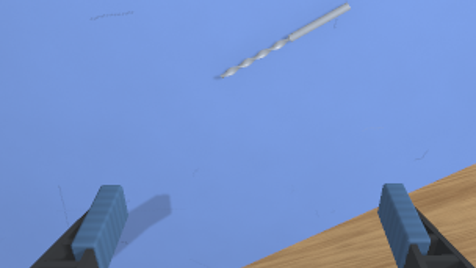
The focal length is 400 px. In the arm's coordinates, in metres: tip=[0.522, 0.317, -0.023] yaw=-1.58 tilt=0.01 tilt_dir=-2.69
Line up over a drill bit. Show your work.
Drill bit: pixel (292, 38)
Spot straight below the gripper: (254, 92)
Error right in the image ≈ 0.016 m
Error up in the image ≈ 0.026 m
Image right, in the arm's axes = (cos(yaw), sin(yaw)) = (cos(-1.58), sin(-1.58)) = (-0.009, -1.000)
Image up, in the arm's axes = (-sin(yaw), cos(yaw)) = (1.000, -0.009)
Move = error right × image right + error up × image up = 0.016 × (-0.009, -1.000) + 0.026 × (1.000, -0.009) = (0.026, -0.016) m
New position = tip + move = (0.522, 0.317) + (0.026, -0.016) = (0.548, 0.301) m
Distance to move = √(0.026² + (-0.016)²) = 0.031 m
Lined up to begin with (within 0.02 m)? 0.031 ≥ 0.02, so no
